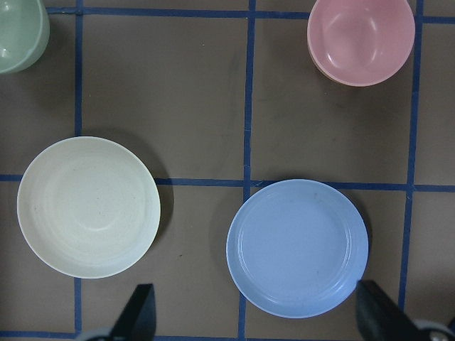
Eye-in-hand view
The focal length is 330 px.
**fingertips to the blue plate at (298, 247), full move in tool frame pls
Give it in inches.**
3.5 inches right; 3.4 inches down; 12.7 inches forward

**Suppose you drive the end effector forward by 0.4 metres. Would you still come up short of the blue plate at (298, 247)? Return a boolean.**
False

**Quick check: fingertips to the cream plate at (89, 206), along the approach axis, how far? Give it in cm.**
32.3 centimetres

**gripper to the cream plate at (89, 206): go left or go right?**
Left

